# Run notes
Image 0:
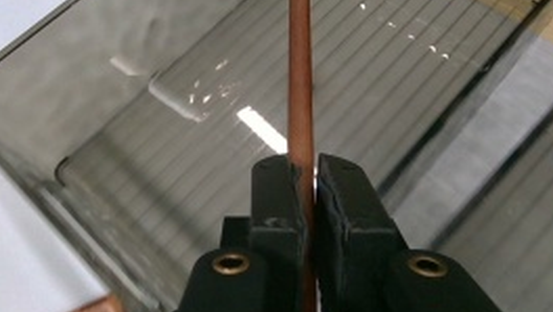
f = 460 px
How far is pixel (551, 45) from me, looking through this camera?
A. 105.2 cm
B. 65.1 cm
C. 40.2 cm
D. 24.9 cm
D. 24.9 cm
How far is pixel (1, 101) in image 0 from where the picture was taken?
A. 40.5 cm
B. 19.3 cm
B. 19.3 cm
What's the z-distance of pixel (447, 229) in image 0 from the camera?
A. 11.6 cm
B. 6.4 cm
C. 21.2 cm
C. 21.2 cm
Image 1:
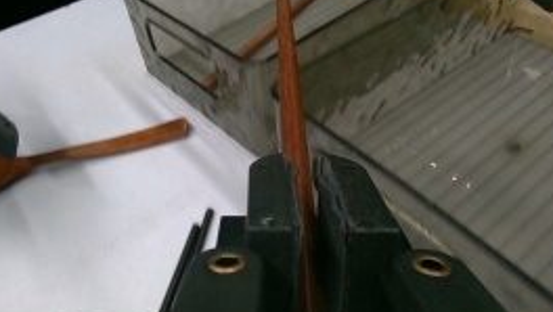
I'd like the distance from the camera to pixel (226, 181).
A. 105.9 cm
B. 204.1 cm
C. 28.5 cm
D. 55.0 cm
C. 28.5 cm
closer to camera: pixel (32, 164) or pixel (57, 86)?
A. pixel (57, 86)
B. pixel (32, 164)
B. pixel (32, 164)
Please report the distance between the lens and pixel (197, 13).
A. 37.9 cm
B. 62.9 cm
A. 37.9 cm
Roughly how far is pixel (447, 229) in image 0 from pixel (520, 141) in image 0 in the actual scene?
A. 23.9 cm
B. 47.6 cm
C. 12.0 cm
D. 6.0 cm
D. 6.0 cm
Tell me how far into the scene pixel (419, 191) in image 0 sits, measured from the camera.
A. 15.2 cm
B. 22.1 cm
B. 22.1 cm
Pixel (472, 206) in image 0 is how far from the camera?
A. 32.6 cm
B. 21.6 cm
B. 21.6 cm
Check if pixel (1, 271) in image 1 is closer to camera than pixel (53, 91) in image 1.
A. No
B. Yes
B. Yes
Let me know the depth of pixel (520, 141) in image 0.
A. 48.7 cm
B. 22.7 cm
B. 22.7 cm
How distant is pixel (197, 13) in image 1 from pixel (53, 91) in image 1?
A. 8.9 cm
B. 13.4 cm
B. 13.4 cm
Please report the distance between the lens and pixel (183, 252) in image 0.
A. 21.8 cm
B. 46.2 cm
A. 21.8 cm
